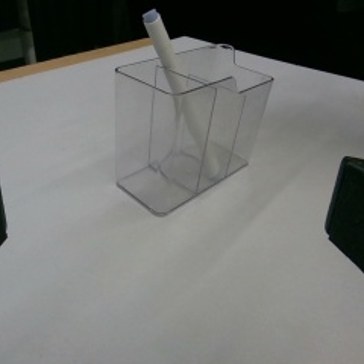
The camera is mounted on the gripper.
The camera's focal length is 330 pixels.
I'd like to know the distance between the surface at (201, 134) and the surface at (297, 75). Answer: Around 41cm
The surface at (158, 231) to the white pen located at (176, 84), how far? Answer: Around 12cm
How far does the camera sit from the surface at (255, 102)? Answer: Around 28cm
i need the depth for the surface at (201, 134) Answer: Around 24cm
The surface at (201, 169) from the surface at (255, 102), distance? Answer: Around 7cm
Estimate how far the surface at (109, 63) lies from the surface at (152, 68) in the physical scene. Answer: Around 34cm
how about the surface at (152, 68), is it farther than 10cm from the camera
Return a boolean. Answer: True
